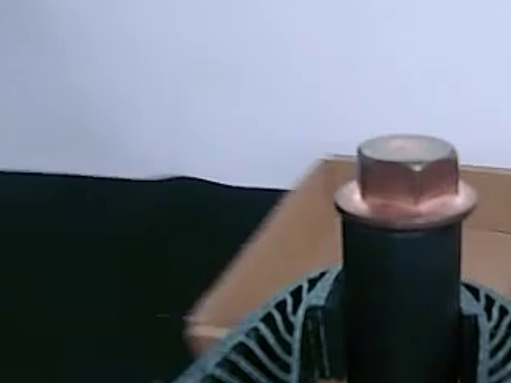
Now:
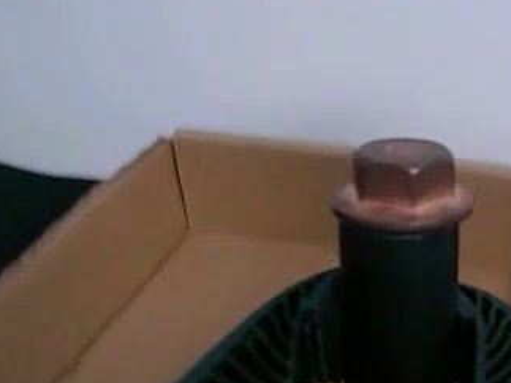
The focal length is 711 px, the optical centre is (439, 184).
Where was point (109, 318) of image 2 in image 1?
[301, 263]
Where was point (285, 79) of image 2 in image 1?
[390, 122]
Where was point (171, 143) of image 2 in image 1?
[330, 164]
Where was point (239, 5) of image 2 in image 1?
[364, 79]
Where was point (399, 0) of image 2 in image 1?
[462, 74]
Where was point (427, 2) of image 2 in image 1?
[479, 75]
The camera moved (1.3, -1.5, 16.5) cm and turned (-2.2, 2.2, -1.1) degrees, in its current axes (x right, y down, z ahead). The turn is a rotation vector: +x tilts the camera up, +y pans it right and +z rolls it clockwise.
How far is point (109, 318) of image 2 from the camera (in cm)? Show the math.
In image 1: (301, 263)
Lens distortion: small
With the camera's turn undone = (301, 263) rotated by (2.2, -2.2, 1.1) degrees = (272, 233)
Disparity in x = 272 − 109 = 163 px
Pixels from centre = 272 − 439 = -167 px
Depth = (focal length × move right − pixels from centre × move ahead) / disparity = (711 × 1.3 − (-167) × 16.5) / 163 = (924.3 − (-2755.5)) / 163 = 3679.8 / 163 = 22.6 cm
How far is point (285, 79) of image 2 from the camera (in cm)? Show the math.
In image 1: (390, 122)
Lens distortion: small
With the camera's turn undone = (390, 122) rotated by (2.2, -2.2, 1.1) degrees = (364, 93)
Disparity in x = 364 − 285 = 79 px
Pixels from centre = 364 − 439 = -75 px
Depth = (focal length × move right − pixels from centre × move ahead) / disparity = (711 × 1.3 − (-75) × 16.5) / 79 = (924.3 − (-1237.5)) / 79 = 2161.8 / 79 = 27.4 cm
